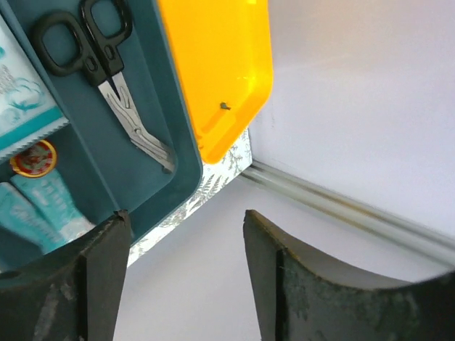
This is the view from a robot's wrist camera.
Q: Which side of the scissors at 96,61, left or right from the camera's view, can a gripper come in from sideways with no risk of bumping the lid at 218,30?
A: left
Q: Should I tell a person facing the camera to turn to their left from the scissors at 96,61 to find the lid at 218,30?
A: yes
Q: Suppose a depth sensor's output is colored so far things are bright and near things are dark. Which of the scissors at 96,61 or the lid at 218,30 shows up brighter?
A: the lid
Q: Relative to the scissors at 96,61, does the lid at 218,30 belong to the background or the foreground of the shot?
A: the background
